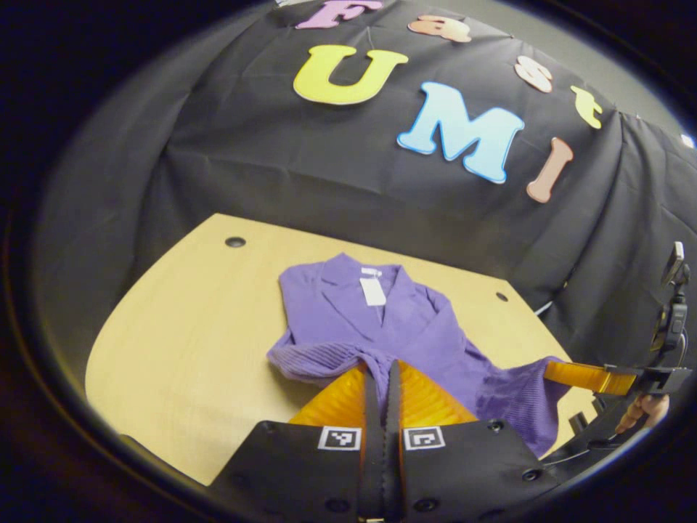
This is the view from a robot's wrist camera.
Prompt: How far back is the spot at [263, 263] relative to the spot at [262, 344], as seen by the camera?
Response: 20.7 cm

Prompt: the spot at [345, 360] or the spot at [377, 106] nearer to camera
Response: the spot at [345, 360]

Prompt: From where this photo was taken, how far away is the spot at [245, 226]?
Response: 71.1 cm

Prompt: distance from camera to the spot at [357, 216]?
Response: 77.7 cm

